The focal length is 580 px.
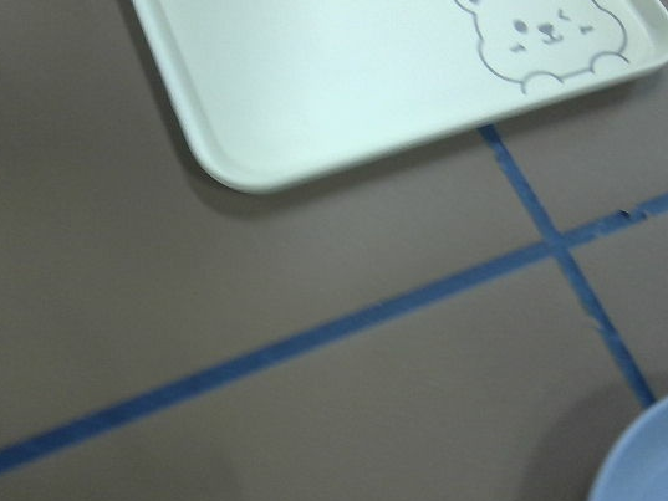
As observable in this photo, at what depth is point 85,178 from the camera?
0.286 meters

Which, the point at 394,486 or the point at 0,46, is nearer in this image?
the point at 394,486

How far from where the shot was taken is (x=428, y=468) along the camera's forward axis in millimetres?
260

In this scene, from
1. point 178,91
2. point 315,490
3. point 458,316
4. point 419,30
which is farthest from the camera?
point 419,30

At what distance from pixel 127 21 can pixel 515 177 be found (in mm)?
234

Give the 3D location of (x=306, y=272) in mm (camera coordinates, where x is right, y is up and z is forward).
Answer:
(-14, -11, 286)

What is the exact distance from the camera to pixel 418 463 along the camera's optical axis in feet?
0.853

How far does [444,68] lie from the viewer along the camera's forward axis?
1.121 feet

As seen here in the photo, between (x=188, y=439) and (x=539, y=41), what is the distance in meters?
0.302

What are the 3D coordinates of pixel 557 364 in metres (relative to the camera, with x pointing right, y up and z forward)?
(0.110, -0.056, 0.288)

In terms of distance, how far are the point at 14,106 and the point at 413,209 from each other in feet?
0.705

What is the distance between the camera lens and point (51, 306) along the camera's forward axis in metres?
0.261

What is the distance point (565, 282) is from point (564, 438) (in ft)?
0.259

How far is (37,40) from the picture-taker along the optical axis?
1.026ft

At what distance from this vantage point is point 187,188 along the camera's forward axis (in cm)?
29.3

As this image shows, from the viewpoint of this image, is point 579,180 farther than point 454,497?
Yes

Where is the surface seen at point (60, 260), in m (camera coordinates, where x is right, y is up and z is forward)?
(-0.130, -0.005, 0.269)

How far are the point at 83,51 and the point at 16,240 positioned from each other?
11.4 centimetres

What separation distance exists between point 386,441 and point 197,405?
87 mm

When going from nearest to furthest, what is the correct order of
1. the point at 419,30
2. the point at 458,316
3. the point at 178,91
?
the point at 458,316, the point at 178,91, the point at 419,30

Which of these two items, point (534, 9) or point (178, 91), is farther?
point (534, 9)

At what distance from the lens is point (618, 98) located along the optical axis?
356 mm

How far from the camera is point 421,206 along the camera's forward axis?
0.309m
